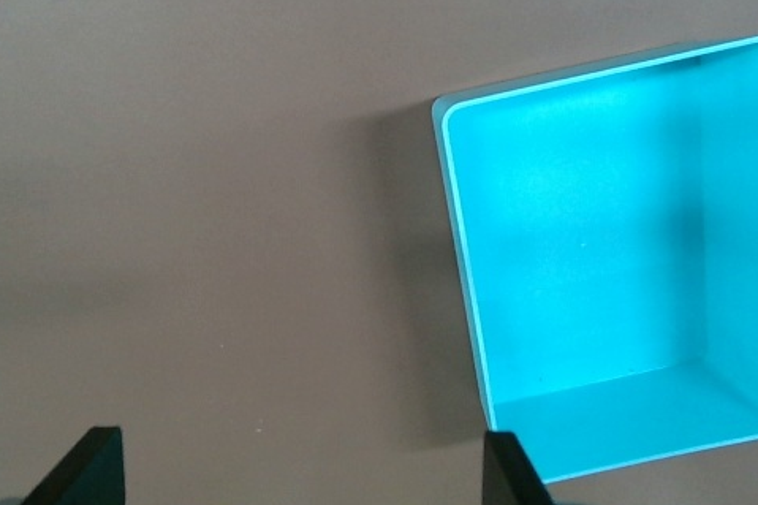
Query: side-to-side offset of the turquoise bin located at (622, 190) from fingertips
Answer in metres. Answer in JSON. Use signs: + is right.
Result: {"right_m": 0.250}
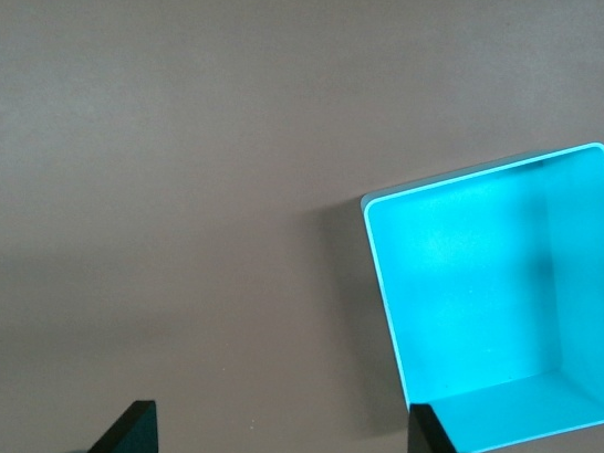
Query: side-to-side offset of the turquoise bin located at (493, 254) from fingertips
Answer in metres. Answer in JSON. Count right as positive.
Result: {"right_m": 0.239}
